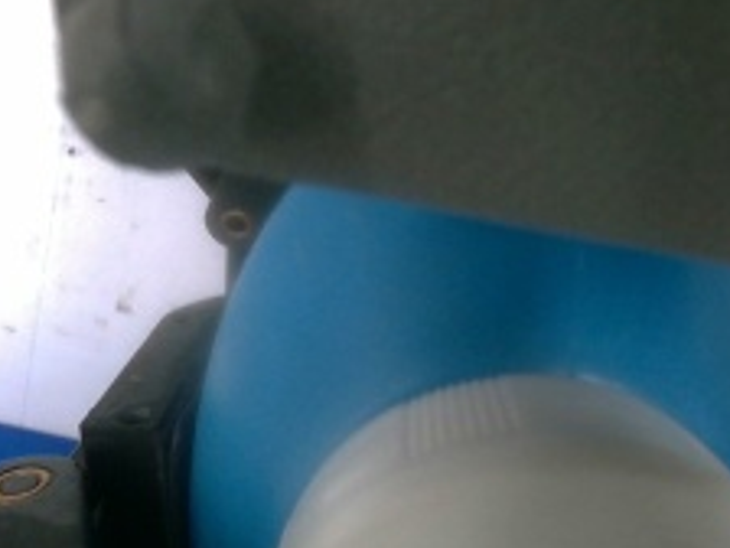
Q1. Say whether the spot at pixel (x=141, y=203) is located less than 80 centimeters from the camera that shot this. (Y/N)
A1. Y

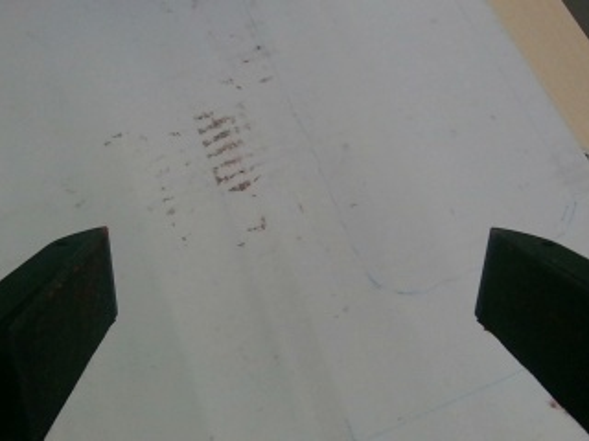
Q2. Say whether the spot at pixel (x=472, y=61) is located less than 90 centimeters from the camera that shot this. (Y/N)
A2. Y

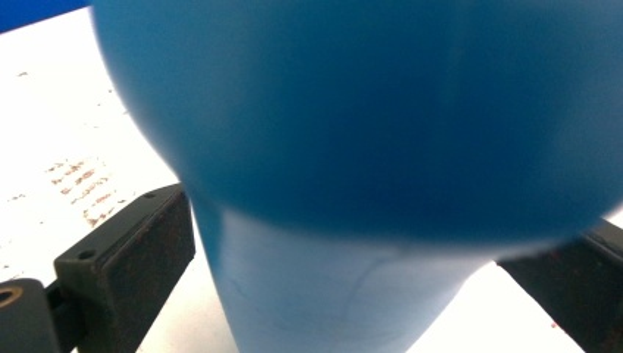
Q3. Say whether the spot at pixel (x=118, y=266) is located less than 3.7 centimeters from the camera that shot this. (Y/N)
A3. N

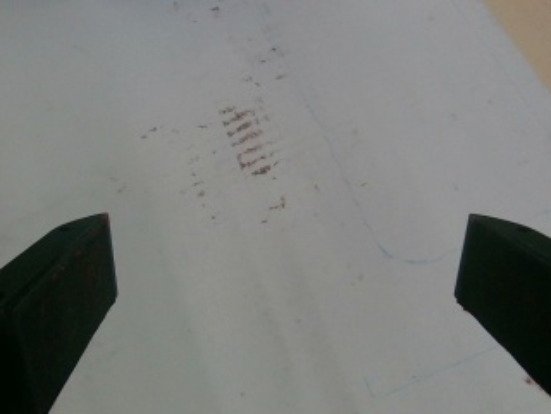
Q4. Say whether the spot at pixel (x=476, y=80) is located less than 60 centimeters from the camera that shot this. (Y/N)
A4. Y

